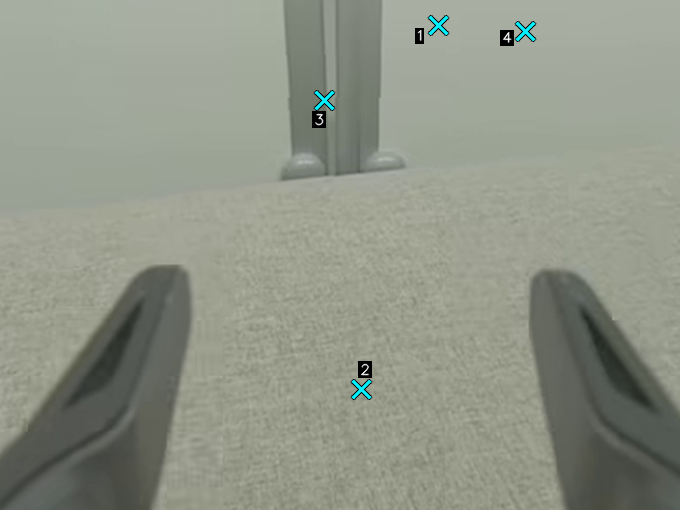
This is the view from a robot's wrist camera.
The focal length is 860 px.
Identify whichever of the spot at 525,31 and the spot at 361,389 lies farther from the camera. spot at 525,31
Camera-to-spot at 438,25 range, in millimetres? 715
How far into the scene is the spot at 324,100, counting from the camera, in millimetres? 738
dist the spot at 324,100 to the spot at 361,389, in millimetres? 495
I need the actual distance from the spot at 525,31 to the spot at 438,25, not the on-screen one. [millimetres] 80
